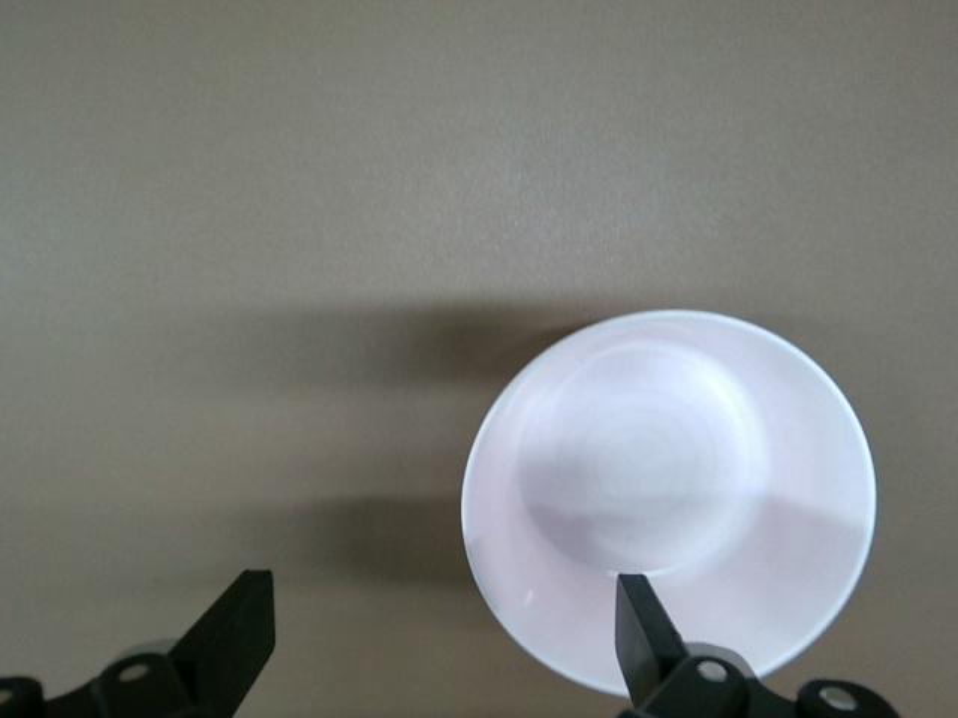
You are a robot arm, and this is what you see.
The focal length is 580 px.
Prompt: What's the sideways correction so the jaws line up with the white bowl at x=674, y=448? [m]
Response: Right: 0.080 m

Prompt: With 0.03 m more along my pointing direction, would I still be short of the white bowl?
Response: Yes

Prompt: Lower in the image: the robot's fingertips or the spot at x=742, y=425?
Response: The robot's fingertips

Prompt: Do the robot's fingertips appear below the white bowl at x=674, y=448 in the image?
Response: Yes

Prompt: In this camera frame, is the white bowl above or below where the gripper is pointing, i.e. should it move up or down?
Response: Up

